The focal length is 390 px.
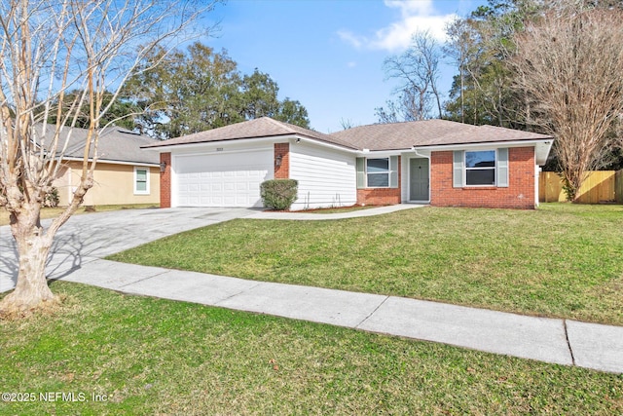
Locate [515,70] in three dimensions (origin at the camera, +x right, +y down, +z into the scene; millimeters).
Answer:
(13030, -8769, 25078)

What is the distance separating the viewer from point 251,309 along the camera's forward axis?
4.60 metres

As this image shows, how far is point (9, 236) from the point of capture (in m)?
9.98

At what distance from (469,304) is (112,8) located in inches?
223

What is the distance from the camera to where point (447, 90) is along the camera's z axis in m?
34.2

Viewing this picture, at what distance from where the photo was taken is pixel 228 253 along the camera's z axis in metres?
7.52

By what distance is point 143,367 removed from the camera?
10.7 ft

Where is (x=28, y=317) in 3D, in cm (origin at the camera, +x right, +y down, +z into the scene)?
(-317, 122, 440)

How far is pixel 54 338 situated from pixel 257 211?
9384mm

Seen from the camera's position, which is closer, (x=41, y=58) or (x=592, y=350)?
(x=592, y=350)

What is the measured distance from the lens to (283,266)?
262 inches

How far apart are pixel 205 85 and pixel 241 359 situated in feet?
115

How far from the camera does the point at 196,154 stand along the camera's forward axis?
1584 centimetres

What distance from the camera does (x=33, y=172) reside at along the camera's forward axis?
4531mm

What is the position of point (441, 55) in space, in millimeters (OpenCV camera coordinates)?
(11143, -13105, 33656)

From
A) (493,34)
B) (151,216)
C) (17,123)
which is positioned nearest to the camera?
(17,123)

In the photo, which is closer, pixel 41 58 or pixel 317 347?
pixel 317 347

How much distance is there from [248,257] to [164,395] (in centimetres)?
439

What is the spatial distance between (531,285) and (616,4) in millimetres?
27245

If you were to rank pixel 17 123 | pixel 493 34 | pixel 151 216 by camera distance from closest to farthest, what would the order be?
pixel 17 123 < pixel 151 216 < pixel 493 34

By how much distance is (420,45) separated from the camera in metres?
34.2

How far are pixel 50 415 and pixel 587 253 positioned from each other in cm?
758

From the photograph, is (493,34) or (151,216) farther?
(493,34)
